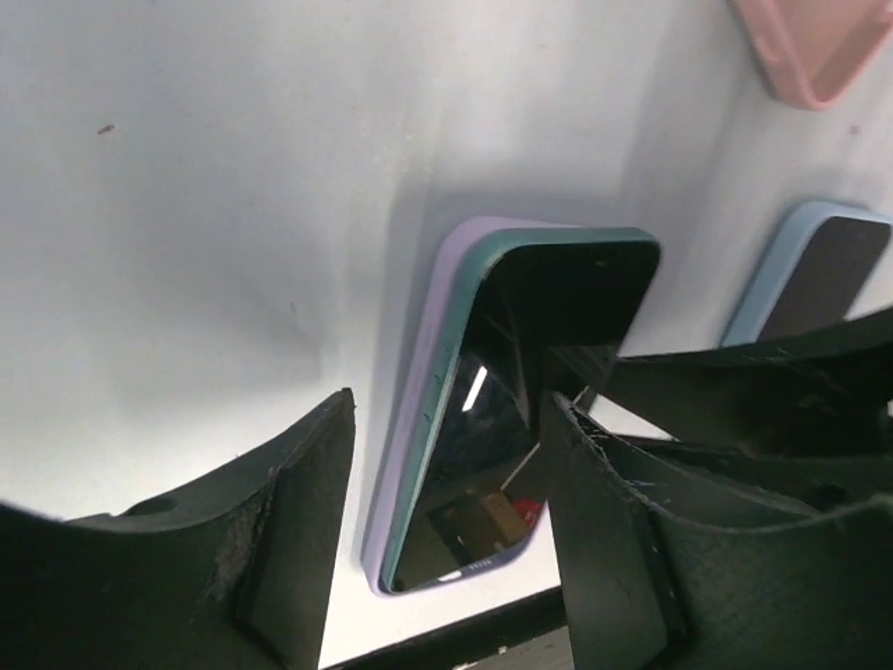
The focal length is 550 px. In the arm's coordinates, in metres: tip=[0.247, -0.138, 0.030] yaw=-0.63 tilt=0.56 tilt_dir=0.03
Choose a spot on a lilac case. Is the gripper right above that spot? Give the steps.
Lilac case: at (413, 419)
Spot straight below the gripper: (424, 378)
Offset right in the image ≈ -0.002 m
Offset up in the image ≈ -0.019 m
Image right, in the arm's axes = (cos(yaw), sin(yaw)) = (cos(-0.63), sin(-0.63)) = (0.808, -0.589)
Image up, in the arm's axes = (-sin(yaw), cos(yaw)) = (0.589, 0.808)
Move = offset right × image right + offset up × image up = -0.002 × (0.808, -0.589) + (-0.019) × (0.589, 0.808) = (-0.013, -0.014) m
New position = tip + move = (0.247, -0.138) + (-0.013, -0.014) = (0.234, -0.152) m
Distance to move = √((-0.013)² + (-0.014)²) = 0.019 m
Lined up (within 0.02 m)? 0.019 < 0.02, so yes
